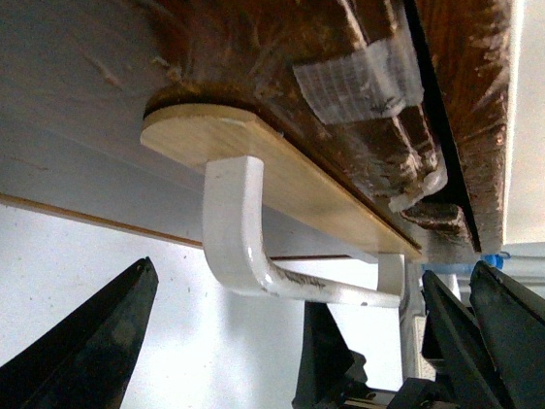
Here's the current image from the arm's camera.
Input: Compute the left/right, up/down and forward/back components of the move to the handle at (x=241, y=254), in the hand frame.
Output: left 1.5 cm, then up 1.6 cm, then back 1.5 cm
